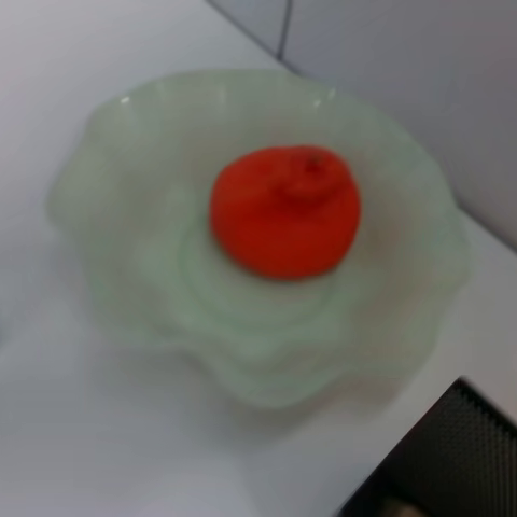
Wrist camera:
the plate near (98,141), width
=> 220 millimeters
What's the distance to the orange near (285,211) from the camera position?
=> 347 millimeters
